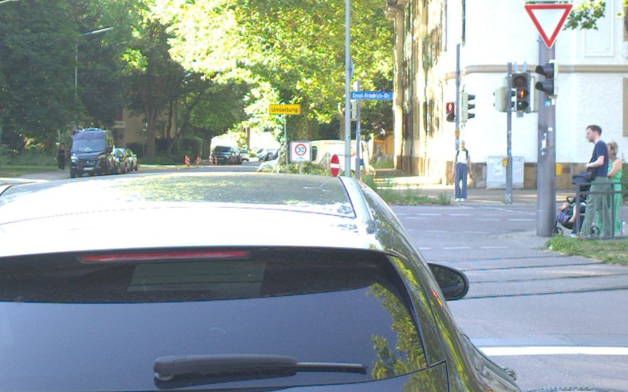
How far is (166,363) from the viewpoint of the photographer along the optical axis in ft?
12.2

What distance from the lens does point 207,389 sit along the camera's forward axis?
3.78 meters

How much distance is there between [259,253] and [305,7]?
5821cm

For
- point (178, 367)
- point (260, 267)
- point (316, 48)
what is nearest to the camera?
point (178, 367)

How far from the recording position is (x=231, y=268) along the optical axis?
13.4ft

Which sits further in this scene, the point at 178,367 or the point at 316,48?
the point at 316,48

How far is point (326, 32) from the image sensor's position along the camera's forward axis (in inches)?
2598

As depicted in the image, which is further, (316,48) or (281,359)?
(316,48)

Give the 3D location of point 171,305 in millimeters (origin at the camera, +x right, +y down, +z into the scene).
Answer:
(-316, 241, 4128)

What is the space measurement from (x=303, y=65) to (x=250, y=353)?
194 feet

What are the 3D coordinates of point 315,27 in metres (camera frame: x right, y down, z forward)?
(0.05, -5.95, 66.02)

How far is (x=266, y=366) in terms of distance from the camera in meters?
3.93

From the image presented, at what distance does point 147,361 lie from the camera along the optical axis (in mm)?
3857

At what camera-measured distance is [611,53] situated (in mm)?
58415

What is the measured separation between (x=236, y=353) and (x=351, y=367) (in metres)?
0.24

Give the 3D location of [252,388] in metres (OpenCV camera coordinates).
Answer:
(-0.13, 0.39, 3.77)

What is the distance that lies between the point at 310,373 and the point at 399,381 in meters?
0.18

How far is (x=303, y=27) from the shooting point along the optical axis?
64.6 meters

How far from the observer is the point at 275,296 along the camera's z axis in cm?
405

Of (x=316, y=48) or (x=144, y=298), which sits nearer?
(x=144, y=298)

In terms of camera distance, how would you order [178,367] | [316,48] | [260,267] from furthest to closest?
1. [316,48]
2. [260,267]
3. [178,367]

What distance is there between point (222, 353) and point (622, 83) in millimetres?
55598

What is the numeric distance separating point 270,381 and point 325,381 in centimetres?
17
